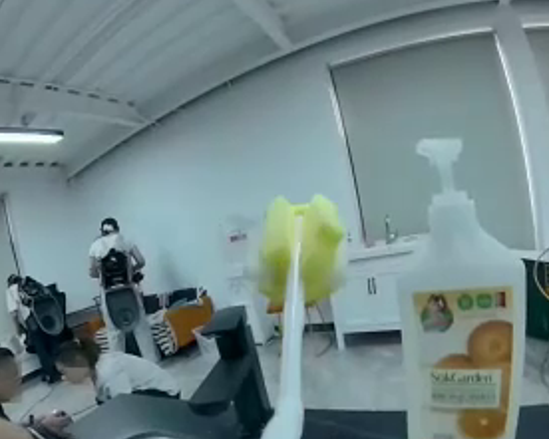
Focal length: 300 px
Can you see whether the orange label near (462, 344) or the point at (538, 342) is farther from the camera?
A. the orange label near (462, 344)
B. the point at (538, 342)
B. the point at (538, 342)

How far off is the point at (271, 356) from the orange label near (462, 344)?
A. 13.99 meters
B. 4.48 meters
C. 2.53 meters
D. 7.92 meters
C. 2.53 meters

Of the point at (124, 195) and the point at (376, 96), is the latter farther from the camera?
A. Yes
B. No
B. No

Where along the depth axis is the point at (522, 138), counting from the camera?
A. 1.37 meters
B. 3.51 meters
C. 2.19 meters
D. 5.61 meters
C. 2.19 meters

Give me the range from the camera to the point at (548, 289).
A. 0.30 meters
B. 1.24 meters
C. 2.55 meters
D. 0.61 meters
B. 1.24 meters

